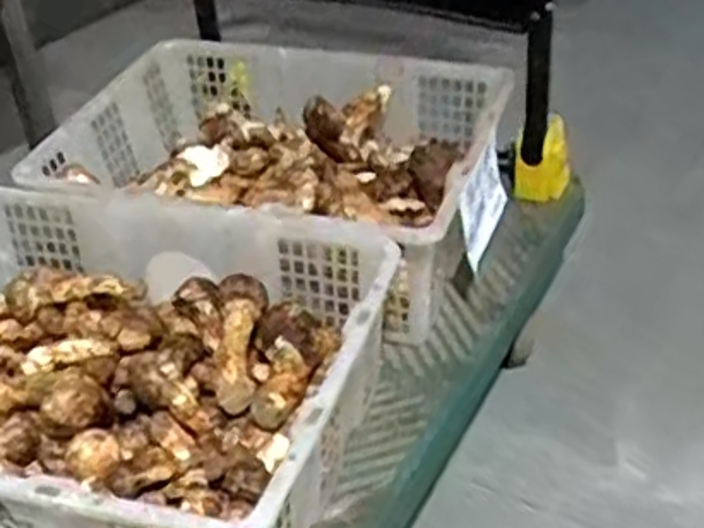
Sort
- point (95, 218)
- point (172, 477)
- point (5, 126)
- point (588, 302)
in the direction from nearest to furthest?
1. point (172, 477)
2. point (95, 218)
3. point (588, 302)
4. point (5, 126)

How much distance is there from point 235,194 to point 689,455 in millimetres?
585

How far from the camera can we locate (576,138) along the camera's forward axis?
221.0cm

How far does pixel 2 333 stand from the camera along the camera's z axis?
91.1cm

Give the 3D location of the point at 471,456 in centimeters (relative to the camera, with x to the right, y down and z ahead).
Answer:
(13.3, 21.4, 106.4)

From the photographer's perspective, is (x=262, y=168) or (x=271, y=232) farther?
(x=262, y=168)

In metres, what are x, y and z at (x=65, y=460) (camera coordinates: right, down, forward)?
(-0.227, 0.156, 0.762)

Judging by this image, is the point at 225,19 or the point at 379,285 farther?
the point at 225,19

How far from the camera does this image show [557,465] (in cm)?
105.6

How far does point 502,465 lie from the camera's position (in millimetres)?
1058

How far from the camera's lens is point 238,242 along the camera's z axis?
0.908 metres

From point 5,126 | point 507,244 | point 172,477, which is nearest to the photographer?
point 172,477

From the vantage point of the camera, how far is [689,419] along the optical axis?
110.7cm

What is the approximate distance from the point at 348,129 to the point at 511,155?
192 mm

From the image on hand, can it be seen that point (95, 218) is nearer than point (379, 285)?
No

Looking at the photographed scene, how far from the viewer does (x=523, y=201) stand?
44.34 inches

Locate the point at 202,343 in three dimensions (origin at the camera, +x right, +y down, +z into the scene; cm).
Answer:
(-13.6, 7.3, 87.3)

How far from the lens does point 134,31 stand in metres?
2.132

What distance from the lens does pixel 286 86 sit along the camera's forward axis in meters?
1.142

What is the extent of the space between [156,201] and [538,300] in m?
0.478

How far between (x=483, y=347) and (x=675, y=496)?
0.281 metres

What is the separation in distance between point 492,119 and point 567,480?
0.400 metres

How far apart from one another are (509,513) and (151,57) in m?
0.677
